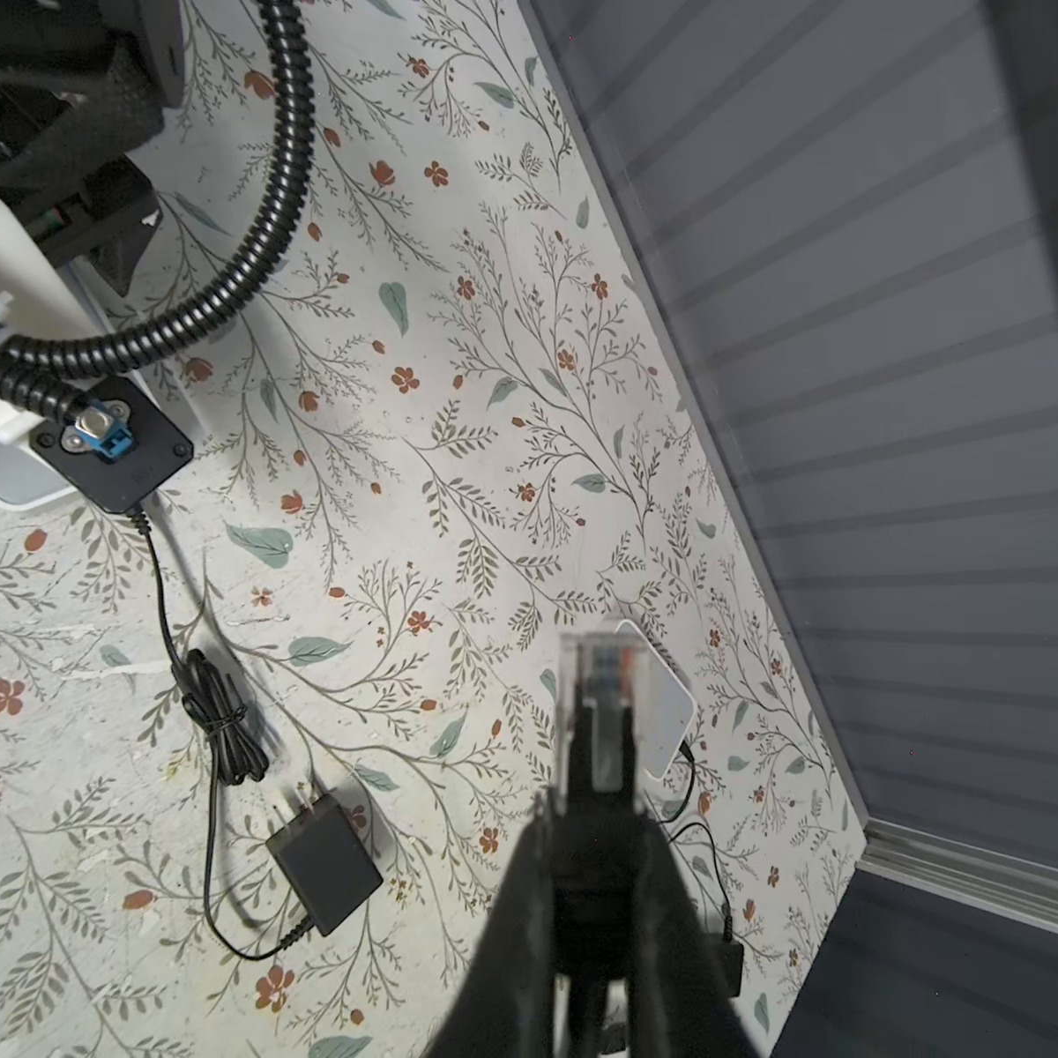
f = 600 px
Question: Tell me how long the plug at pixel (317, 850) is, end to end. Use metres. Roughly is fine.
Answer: Estimated 0.05 metres.

